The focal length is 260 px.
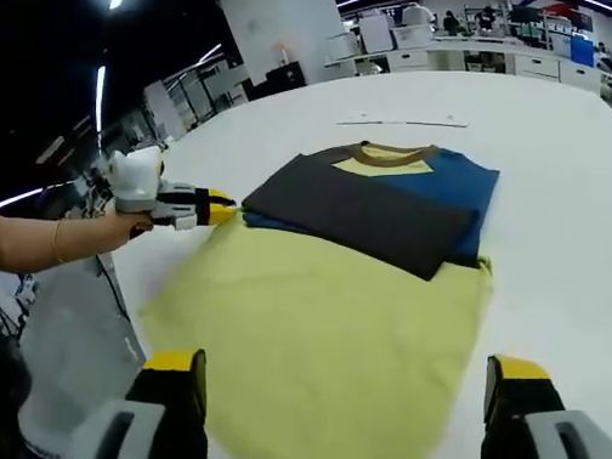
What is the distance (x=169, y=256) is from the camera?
0.39 meters

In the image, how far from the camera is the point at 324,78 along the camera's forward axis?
8.251 ft

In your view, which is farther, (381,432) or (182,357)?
(381,432)

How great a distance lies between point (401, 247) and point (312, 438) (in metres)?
0.18

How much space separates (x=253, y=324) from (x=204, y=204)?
19.9 cm

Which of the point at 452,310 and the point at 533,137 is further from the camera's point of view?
the point at 533,137

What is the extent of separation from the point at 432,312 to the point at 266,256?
19.1 cm

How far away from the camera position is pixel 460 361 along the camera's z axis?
0.14 m

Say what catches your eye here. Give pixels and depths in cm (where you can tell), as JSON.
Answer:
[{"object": "wide yellow cloth", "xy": [318, 338], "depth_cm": 19.5}, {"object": "folded garment", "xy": [364, 203], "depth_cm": 29.5}, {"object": "round white table", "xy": [596, 228]}]

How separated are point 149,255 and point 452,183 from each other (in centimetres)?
51.6

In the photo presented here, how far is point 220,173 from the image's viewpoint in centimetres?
59.8

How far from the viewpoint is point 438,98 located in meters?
0.52

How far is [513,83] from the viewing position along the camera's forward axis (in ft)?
1.65

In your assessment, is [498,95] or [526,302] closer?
[526,302]

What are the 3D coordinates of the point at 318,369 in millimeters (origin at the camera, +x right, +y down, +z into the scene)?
(7, 106, 173)

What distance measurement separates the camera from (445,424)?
108mm

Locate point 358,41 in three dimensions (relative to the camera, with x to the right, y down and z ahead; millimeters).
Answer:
(460, -1919, 2061)

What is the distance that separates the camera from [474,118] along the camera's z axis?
0.39 meters
